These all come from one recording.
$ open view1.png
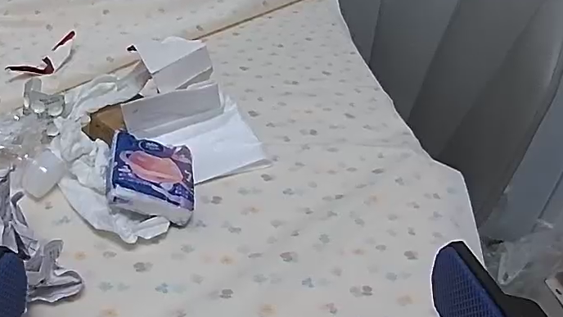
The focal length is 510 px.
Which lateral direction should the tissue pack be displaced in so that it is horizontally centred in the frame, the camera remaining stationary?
Right.

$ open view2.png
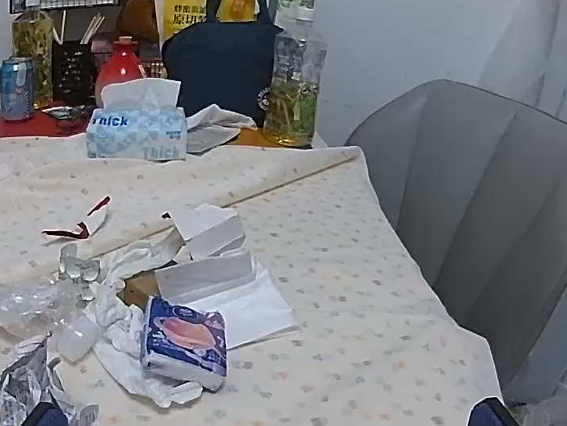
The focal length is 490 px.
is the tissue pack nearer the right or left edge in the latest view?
Left.

